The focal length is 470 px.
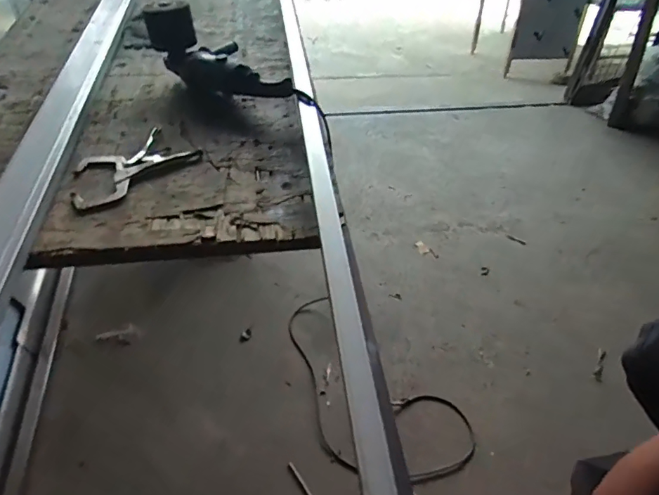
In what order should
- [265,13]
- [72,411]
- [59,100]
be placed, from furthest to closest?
1. [265,13]
2. [72,411]
3. [59,100]

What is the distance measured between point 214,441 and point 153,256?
30.09 inches

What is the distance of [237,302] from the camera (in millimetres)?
1748

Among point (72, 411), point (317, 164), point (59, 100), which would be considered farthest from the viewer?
point (72, 411)

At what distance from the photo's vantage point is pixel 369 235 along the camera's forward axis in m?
2.004

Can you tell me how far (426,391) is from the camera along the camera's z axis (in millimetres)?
1549

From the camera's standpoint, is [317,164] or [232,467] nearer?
[317,164]

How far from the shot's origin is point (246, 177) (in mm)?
1025

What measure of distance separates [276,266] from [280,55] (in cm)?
75.5

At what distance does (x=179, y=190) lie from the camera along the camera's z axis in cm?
99.5

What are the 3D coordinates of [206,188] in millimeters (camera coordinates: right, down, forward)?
(-263, -127, 1006)

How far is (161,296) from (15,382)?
1.670 feet

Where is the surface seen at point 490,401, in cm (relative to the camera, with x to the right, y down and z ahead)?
(51.7, 49.2, 151.1)

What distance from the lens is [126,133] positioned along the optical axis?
1123 mm

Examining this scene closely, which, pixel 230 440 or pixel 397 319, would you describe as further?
pixel 397 319

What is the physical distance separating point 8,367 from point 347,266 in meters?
1.279

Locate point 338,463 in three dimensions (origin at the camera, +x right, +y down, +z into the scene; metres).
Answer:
(0.026, 0.632, 1.383)

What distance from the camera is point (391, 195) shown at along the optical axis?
2145mm

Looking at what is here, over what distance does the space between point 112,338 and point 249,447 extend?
0.617 meters

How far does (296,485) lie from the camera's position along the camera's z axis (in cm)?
135.3

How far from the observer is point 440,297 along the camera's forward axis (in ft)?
6.017

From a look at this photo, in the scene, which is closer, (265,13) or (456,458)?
(456,458)

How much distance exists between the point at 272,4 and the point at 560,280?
1.552m
